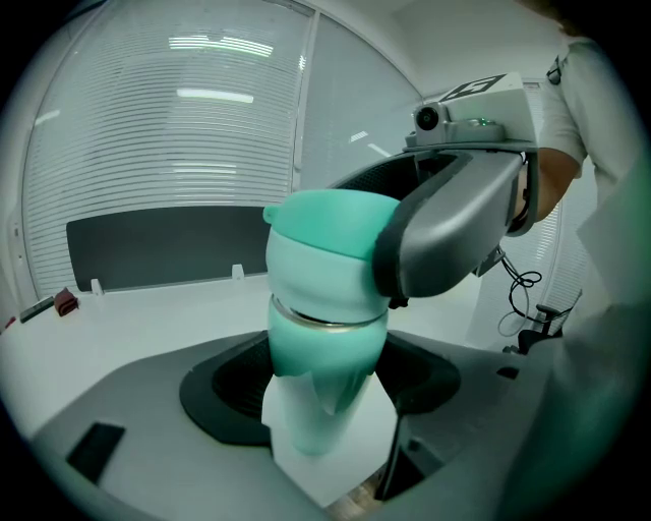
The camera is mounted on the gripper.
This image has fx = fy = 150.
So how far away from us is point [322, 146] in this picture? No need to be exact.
60 centimetres
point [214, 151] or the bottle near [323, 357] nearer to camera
The bottle near [323, 357]
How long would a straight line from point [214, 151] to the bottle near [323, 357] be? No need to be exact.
63 centimetres
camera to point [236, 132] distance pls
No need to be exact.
40 centimetres
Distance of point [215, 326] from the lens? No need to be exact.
27 centimetres
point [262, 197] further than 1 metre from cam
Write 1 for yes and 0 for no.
0
